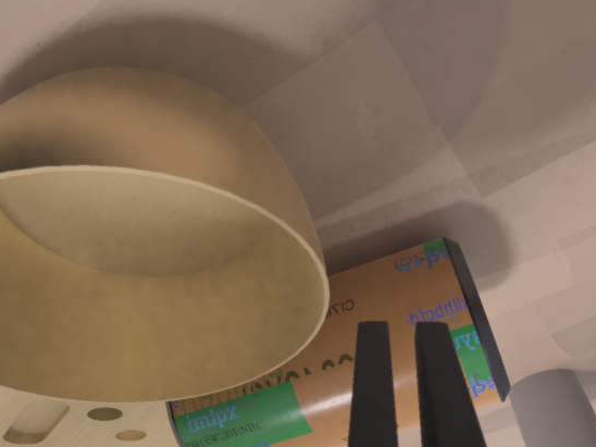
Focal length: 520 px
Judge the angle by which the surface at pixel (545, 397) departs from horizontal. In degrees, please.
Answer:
about 88 deg
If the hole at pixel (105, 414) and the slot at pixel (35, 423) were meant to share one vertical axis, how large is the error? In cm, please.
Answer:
about 3.3cm
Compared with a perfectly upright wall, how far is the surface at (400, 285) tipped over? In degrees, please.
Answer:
about 4 deg
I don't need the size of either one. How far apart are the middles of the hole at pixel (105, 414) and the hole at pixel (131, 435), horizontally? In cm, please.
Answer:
about 3.2cm
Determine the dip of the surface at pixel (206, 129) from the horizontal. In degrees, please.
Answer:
about 82 deg
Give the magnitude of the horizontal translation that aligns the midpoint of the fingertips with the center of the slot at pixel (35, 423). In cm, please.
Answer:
about 22.6cm
